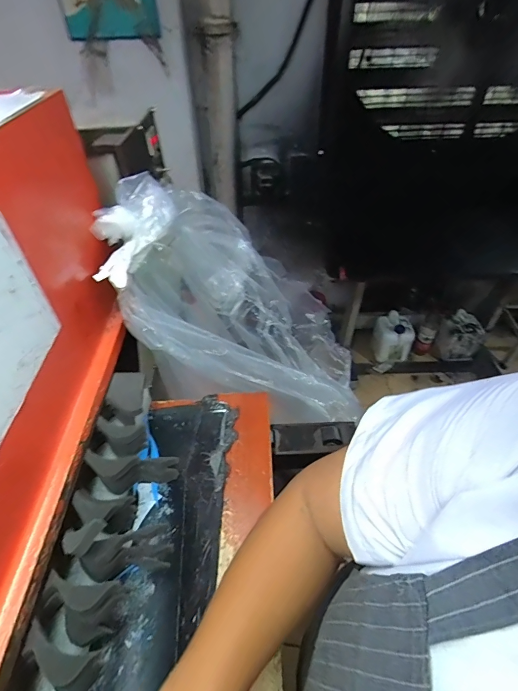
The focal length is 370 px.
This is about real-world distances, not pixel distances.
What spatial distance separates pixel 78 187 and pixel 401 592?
64.1 cm

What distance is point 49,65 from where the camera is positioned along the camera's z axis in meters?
1.196

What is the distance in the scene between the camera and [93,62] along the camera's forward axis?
1.155 meters

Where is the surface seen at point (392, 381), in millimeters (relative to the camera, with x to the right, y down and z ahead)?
(717, 192, 2003)

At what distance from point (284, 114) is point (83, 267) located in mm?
1201

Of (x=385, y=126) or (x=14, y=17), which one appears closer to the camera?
(x=14, y=17)

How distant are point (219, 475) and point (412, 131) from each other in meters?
1.586

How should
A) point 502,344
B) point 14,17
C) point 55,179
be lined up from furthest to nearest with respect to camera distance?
point 502,344, point 14,17, point 55,179

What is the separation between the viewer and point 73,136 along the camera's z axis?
0.554 metres

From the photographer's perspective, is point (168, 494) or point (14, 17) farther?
point (14, 17)

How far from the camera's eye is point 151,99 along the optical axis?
1239mm

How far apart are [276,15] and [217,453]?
1.385 meters

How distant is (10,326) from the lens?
15.69 inches

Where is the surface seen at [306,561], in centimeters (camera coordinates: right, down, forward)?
(4.2, 19.2, 33.2)

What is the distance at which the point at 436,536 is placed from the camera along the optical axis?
213 millimetres

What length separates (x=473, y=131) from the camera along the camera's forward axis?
148.4 centimetres

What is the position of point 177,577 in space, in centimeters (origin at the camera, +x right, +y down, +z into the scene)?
(-10.6, 30.0, 48.2)

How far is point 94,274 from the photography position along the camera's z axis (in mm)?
597

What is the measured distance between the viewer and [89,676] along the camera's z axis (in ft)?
1.191

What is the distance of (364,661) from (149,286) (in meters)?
0.520

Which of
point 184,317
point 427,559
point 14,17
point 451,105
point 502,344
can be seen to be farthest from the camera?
point 502,344

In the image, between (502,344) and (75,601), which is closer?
(75,601)

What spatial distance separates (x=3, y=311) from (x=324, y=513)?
38.1 centimetres
